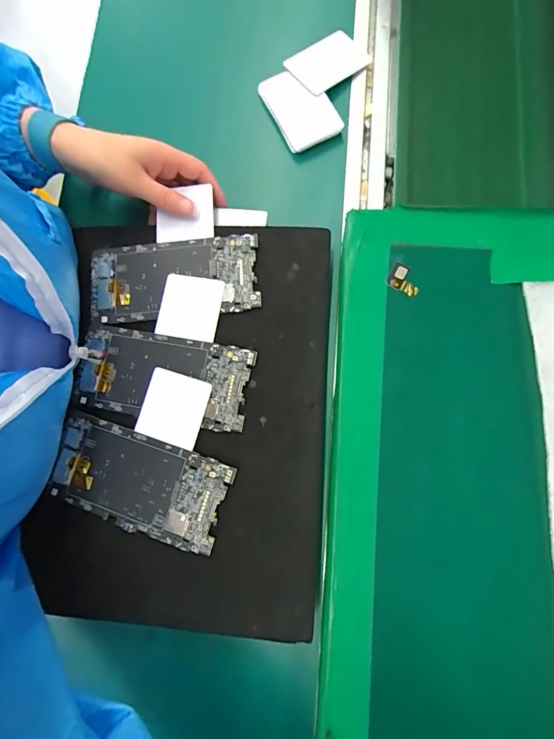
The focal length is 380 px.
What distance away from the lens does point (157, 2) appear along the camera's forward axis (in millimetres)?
753

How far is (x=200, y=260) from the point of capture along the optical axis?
0.35 metres

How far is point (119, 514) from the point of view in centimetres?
31.2

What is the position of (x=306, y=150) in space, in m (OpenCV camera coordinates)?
(0.030, -0.224, 0.394)

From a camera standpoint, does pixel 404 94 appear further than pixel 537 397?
Yes

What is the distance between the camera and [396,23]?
0.43 meters

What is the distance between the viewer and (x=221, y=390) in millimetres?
324

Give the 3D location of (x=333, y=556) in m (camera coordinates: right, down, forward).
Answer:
(0.045, 0.151, 0.311)

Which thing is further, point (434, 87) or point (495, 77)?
point (434, 87)

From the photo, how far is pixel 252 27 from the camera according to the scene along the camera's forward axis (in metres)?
0.68

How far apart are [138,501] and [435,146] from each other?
0.49 metres

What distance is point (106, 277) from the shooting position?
358 millimetres

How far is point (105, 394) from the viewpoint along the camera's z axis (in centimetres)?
33.5

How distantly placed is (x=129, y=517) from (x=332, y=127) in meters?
0.41

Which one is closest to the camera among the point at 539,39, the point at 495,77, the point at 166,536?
the point at 166,536

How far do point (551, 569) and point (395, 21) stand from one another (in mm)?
570

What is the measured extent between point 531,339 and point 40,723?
0.43 metres

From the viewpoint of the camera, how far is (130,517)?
31.0cm

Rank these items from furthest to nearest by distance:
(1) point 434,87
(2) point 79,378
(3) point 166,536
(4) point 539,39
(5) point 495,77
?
1. (4) point 539,39
2. (1) point 434,87
3. (5) point 495,77
4. (2) point 79,378
5. (3) point 166,536

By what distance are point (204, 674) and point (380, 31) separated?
26.52 inches

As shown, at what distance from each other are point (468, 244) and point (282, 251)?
0.17 m

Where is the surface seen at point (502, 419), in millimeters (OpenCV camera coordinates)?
(190, 42, 324)

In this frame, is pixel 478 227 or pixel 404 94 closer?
pixel 478 227
